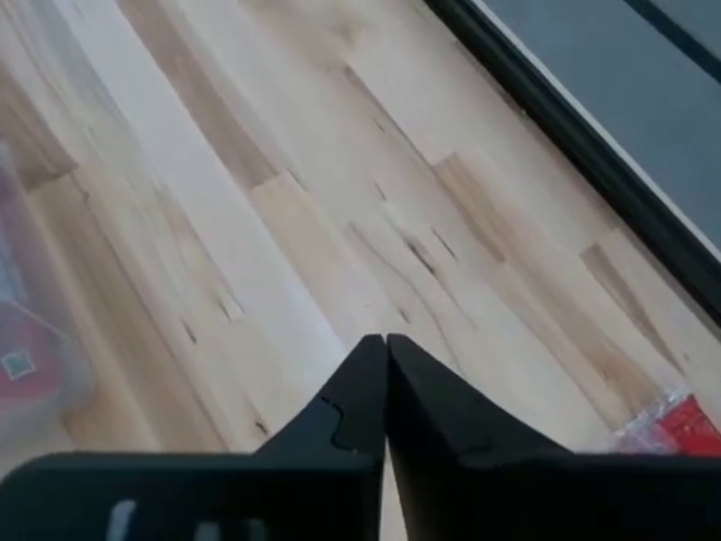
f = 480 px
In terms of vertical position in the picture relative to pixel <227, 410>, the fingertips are further up.
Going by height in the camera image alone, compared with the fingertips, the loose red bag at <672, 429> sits lower.
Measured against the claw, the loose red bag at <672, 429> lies right.
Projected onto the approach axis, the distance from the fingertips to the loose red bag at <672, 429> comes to 154 millimeters.
